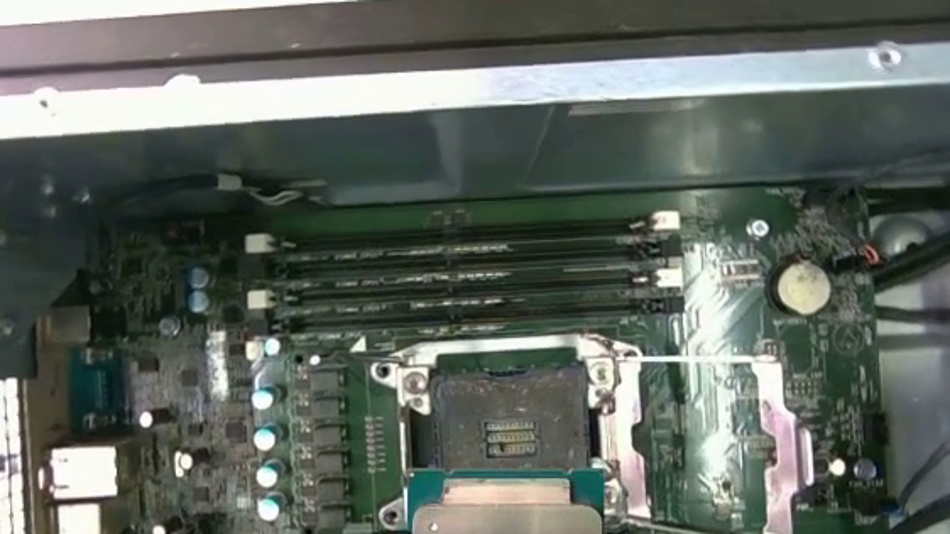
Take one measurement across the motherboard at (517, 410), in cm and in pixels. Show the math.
Physical span ≈ 30.4 cm
Edge pixels: (71, 410), (879, 410)
Apparent span = 879 − 71 = 808 px
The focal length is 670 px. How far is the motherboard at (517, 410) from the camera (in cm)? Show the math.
Depth = focal length × physical span ÷ apparent span = 670 × 30.4 ÷ 808 = 25.2 cm
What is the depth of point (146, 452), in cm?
25.3
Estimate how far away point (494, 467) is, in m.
0.25
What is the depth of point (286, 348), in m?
0.26
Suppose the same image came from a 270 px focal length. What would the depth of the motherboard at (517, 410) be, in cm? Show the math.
Depth = focal length × physical span ÷ apparent span = 270 × 30.4 ÷ 808 = 10.2 cm
